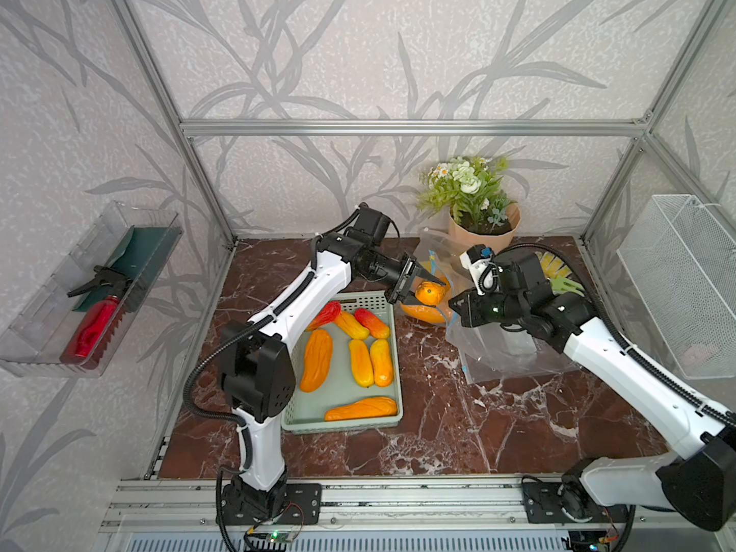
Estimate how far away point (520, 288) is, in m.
0.59
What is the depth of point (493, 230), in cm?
108.2
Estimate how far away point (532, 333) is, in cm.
56.6
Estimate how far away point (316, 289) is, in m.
0.56
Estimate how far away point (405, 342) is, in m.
0.99
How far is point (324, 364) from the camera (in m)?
0.89
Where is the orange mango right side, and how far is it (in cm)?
(380, 353), 91.4 cm
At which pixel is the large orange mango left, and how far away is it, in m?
(318, 350), 0.905 m
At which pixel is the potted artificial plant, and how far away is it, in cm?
(468, 188), 92.3 cm
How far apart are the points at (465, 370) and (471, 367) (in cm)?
2.0
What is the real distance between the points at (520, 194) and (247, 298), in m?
0.87
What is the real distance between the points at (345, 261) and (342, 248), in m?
0.04
